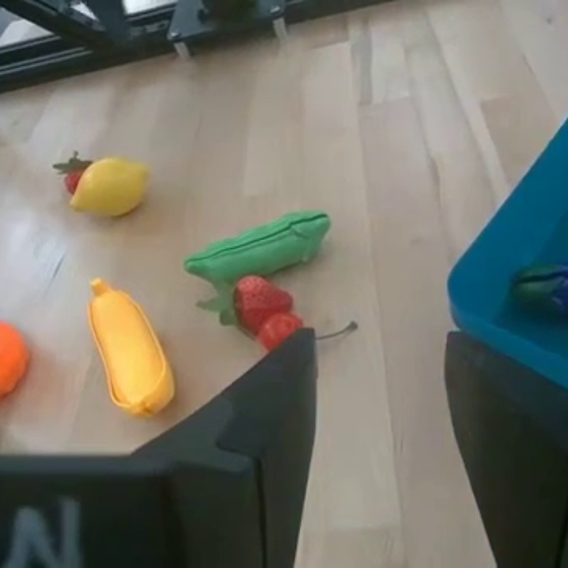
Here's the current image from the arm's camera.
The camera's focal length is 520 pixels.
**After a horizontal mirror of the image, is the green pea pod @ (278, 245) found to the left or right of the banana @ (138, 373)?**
left

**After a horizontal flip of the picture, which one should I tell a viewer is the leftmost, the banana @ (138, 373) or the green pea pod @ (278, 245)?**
the green pea pod

